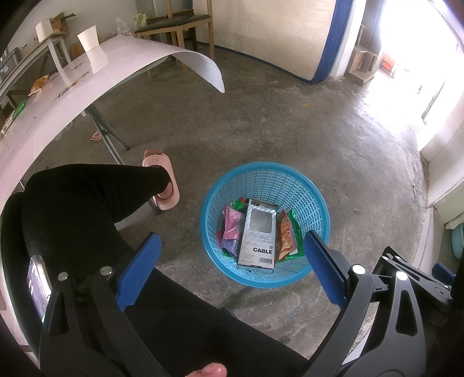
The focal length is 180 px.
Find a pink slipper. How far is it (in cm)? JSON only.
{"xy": [173, 191], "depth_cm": 55.9}
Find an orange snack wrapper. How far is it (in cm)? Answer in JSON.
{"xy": [285, 235], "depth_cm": 38.3}
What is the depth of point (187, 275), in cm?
45.9
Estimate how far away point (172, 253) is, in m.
0.49
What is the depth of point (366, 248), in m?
0.48
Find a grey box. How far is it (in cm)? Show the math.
Location: (258, 232)
Opposite edges: (243, 232), (276, 238)
Span in the image = sqrt((276 - 243)**2 + (238 - 232)**2) = 34 px
True span ~ 7.7 cm
Depth = focal length * true span / span in the image = 180 * 7.7 / 34 = 40.8 cm
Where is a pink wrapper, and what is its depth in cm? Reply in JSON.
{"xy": [232, 224], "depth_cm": 40.4}
